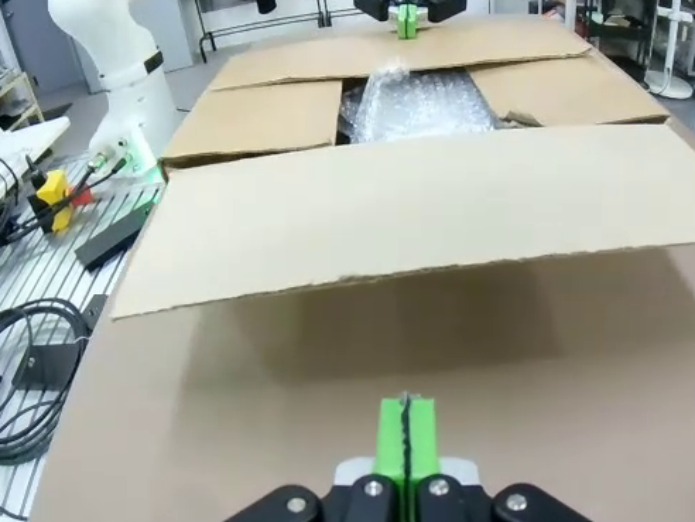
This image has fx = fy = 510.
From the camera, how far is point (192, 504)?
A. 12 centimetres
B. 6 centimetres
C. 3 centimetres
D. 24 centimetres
D. 24 centimetres
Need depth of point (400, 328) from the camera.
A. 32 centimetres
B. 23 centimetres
A. 32 centimetres
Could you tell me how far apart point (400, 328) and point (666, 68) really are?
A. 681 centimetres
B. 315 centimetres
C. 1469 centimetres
B. 315 centimetres
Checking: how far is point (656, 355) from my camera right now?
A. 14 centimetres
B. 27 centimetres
B. 27 centimetres
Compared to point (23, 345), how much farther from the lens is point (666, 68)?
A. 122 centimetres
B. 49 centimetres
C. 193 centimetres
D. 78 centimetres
C. 193 centimetres
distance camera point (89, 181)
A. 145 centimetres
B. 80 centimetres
B. 80 centimetres
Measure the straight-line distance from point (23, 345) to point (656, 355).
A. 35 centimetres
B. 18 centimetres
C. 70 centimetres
C. 70 centimetres
